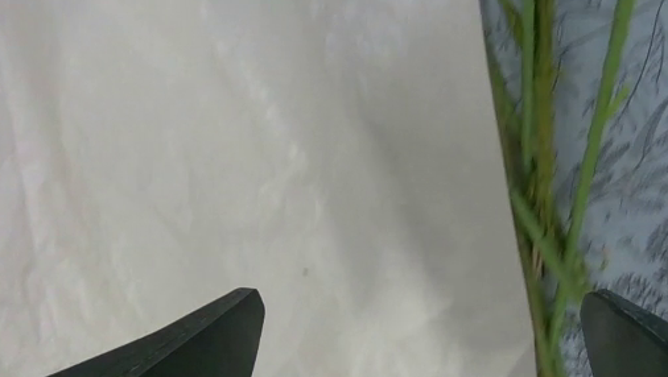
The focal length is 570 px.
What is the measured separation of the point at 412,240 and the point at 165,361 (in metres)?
0.165

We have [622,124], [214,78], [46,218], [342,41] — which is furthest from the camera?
[46,218]

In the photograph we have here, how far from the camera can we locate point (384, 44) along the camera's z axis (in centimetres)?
25.0

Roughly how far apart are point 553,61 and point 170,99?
183mm

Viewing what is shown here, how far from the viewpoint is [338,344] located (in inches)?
10.69

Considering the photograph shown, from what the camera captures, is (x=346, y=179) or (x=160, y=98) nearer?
(x=346, y=179)

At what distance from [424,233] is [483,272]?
0.102ft

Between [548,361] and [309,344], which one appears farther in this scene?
[309,344]

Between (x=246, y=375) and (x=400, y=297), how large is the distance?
12.7 cm

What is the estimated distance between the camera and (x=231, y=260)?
11.53 inches

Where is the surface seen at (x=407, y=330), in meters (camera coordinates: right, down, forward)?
(0.034, 0.065, 0.256)

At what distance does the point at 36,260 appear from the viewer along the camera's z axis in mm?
346

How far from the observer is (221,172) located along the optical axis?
0.954ft

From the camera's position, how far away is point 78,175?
0.327 m

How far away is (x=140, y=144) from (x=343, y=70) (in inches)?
4.60

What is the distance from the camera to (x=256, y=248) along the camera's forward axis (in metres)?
0.286

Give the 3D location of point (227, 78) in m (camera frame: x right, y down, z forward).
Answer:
(-0.048, -0.051, 0.284)

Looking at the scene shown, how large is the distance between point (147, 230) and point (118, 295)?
4.3 cm

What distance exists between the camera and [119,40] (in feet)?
1.011

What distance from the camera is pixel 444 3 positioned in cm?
23.8

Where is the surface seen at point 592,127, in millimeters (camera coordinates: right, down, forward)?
(94, -23, 198)

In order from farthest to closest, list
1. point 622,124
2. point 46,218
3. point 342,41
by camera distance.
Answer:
1. point 46,218
2. point 342,41
3. point 622,124

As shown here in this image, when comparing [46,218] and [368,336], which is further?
[46,218]
